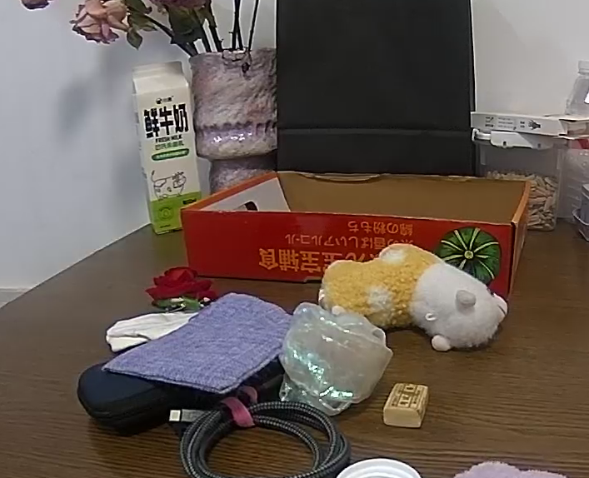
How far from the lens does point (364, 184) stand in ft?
2.542

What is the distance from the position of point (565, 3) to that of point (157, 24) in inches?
21.36

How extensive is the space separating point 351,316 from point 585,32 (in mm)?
622

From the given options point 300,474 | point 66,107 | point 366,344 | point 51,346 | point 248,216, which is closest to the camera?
point 300,474

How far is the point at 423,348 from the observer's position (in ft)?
1.439

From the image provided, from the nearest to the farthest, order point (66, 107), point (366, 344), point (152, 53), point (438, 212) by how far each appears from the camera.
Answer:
point (366, 344) → point (438, 212) → point (152, 53) → point (66, 107)

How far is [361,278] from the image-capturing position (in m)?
0.454

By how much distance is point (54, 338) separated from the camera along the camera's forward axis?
52.2 centimetres

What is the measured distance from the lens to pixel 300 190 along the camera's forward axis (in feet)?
2.661

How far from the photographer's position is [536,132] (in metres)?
0.689

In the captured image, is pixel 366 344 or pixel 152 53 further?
pixel 152 53

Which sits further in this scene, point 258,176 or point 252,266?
point 258,176

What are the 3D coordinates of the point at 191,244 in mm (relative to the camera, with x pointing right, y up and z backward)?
(-105, -4, -629)

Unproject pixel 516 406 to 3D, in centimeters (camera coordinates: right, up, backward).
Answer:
(13.6, -10.0, -35.1)

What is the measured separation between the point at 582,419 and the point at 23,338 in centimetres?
46.8

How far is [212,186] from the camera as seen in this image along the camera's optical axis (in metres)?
0.880

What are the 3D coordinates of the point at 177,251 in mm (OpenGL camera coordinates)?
(-142, -13, -747)

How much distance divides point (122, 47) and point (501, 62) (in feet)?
1.967

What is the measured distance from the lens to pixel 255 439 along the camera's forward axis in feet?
1.123

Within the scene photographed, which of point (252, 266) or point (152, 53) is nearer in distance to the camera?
point (252, 266)

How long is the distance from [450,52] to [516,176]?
0.578 feet

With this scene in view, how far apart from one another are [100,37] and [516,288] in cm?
57.9

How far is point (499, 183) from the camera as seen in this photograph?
2.313 feet
